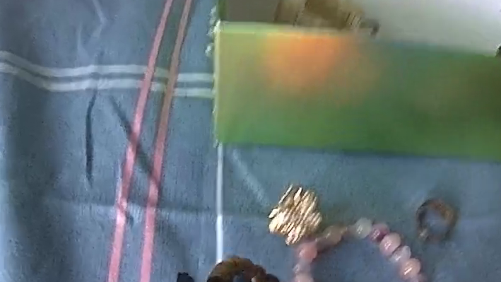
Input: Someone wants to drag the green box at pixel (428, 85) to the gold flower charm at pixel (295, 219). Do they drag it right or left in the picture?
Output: Left
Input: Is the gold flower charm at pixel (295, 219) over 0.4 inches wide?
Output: Yes
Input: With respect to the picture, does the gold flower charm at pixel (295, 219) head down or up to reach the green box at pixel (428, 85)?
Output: Up
